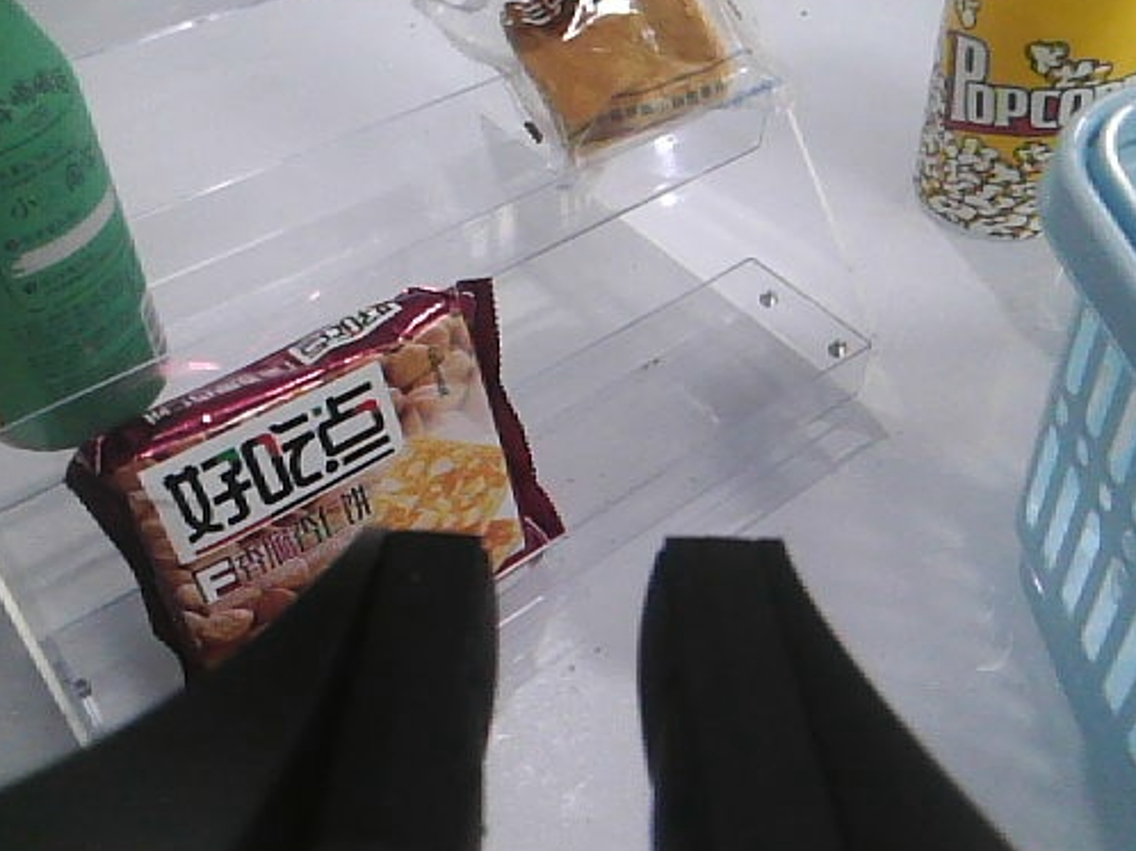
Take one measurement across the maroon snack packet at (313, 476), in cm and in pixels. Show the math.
Physical size ≈ 14.1 cm
Endpoints: (115, 542), (514, 411)
Size in pixels = √((514 - 115)² + (542 - 411)²) = 420 px
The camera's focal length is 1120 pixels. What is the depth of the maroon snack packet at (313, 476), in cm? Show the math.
Depth = focal length · physical size / size in pixels = 1120 · 14.1 / 420 = 37.6 cm
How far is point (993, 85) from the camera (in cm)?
54.6
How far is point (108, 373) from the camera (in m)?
0.35
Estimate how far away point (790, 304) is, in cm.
56.9
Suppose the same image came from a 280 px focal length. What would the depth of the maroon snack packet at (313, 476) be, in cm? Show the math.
Depth = focal length · physical size / size in pixels = 280 · 14.1 / 420 = 9.4 cm
